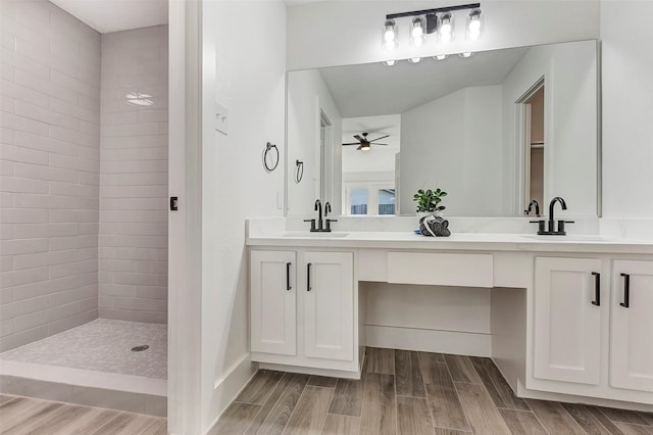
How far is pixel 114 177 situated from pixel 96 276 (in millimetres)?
871

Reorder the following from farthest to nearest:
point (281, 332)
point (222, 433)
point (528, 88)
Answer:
point (528, 88) → point (281, 332) → point (222, 433)

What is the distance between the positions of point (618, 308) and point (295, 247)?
152 centimetres

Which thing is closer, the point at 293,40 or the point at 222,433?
the point at 222,433

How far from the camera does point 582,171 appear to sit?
1896 millimetres

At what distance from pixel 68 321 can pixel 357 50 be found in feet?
9.96

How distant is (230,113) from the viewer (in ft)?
5.01

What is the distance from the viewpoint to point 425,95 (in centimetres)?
215

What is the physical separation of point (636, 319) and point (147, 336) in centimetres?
290

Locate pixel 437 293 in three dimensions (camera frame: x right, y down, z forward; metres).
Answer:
(0.76, 0.52, 2.10)

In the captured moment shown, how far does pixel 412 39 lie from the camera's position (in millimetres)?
2098

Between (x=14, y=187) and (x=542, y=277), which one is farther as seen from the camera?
(x=14, y=187)

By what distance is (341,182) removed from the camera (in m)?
2.27

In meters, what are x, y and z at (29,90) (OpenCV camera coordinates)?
(-2.08, -0.89, 2.13)

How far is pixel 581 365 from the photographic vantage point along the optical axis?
4.57ft

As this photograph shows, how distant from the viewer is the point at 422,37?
210cm

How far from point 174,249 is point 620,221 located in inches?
89.8

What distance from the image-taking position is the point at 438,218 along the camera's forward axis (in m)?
1.92

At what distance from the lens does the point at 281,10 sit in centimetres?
219

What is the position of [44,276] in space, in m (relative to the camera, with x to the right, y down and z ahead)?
(-2.07, 0.43, 2.24)

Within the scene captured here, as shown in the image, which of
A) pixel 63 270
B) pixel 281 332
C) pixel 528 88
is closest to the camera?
pixel 281 332

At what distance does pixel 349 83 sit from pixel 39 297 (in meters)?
2.73
